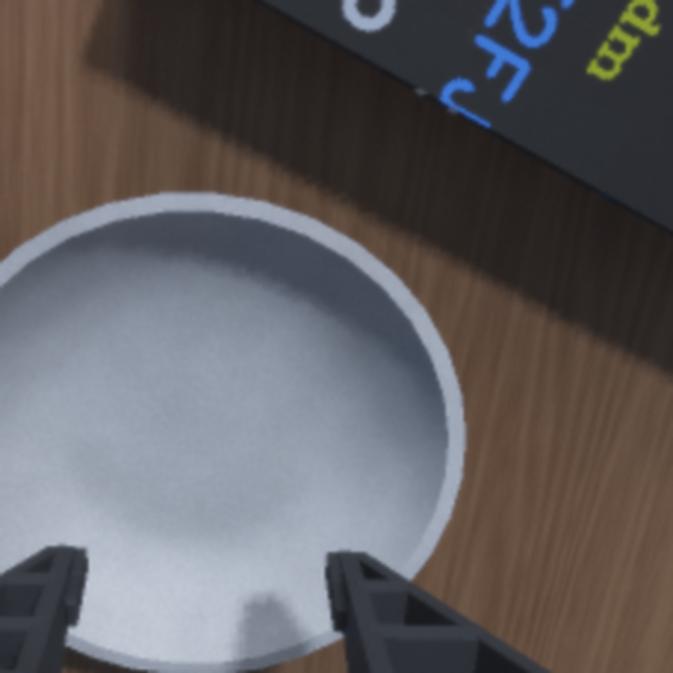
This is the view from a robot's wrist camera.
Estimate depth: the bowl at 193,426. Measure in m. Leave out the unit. 0.204
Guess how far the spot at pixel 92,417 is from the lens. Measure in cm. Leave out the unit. 20.1
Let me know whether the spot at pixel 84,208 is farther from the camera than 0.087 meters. yes
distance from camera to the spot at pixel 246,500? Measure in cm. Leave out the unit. 21.2
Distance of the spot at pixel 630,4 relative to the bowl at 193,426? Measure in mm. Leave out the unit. 105
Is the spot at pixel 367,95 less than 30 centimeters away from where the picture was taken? yes
